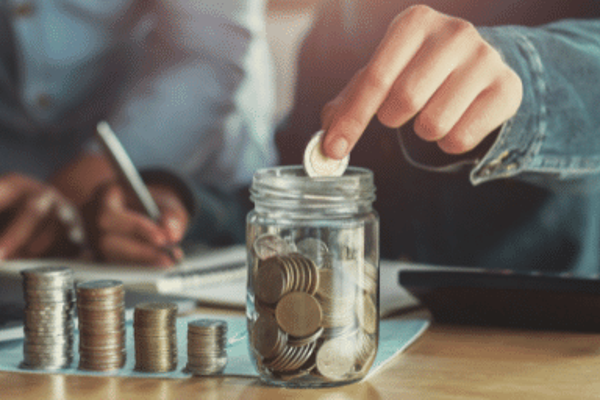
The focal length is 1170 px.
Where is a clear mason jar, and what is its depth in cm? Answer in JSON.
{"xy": [313, 277], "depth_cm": 59.0}
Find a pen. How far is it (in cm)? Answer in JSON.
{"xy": [128, 172], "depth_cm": 99.8}
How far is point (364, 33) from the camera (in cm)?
112.8
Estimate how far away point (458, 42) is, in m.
0.650
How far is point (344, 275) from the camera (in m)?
0.601
